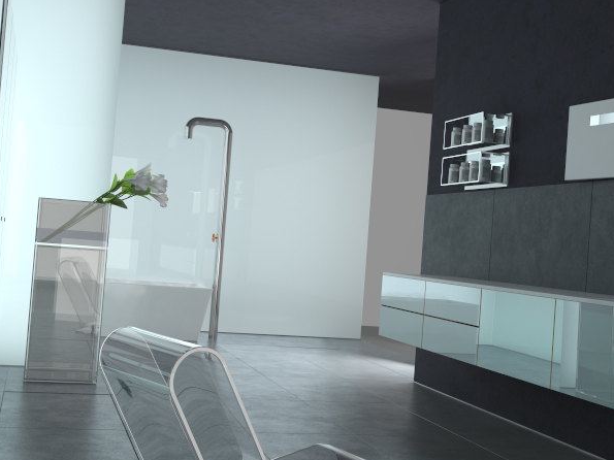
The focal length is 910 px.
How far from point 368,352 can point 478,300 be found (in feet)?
17.3

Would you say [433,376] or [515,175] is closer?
[515,175]

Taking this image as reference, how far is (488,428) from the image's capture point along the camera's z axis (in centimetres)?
692

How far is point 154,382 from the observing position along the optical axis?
324 centimetres

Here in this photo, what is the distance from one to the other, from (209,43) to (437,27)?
3.16m

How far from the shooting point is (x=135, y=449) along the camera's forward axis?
534cm

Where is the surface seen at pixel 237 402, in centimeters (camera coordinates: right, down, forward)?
(-25, 62, 331)

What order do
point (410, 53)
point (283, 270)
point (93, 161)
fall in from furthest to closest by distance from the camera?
1. point (283, 270)
2. point (410, 53)
3. point (93, 161)

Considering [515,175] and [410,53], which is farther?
[410,53]

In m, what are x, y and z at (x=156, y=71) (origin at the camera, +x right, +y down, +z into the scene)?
(-2.03, -2.13, 12.21)

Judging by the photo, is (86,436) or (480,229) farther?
(480,229)

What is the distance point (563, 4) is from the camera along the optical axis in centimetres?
700

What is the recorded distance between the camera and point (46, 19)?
812cm

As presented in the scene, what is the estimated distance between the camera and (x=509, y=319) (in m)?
5.95

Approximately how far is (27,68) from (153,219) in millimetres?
4352

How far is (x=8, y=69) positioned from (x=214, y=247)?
685cm

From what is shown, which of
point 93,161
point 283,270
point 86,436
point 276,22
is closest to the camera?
point 86,436

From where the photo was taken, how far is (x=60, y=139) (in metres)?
8.16

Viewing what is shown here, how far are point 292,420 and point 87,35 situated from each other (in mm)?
4004

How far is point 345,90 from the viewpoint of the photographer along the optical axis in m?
13.0

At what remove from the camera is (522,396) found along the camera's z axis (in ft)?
23.5

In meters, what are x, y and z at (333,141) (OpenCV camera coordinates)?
(0.38, -1.25, 12.93)

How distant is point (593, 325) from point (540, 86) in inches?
108
